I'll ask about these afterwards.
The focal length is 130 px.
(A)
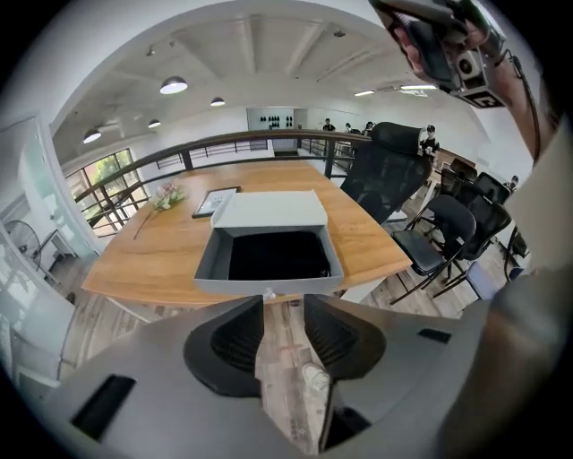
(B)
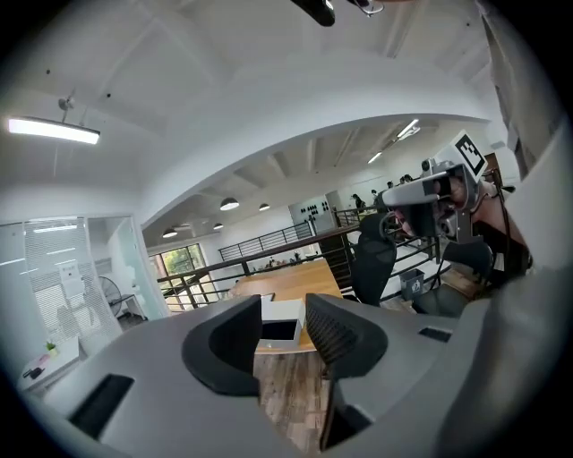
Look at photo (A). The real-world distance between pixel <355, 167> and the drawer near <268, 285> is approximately 85 centimeters.
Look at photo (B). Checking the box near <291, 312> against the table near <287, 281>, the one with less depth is the box.
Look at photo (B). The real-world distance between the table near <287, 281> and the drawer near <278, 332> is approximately 58 centimeters.
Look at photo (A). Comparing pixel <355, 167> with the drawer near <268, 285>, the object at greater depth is pixel <355, 167>.
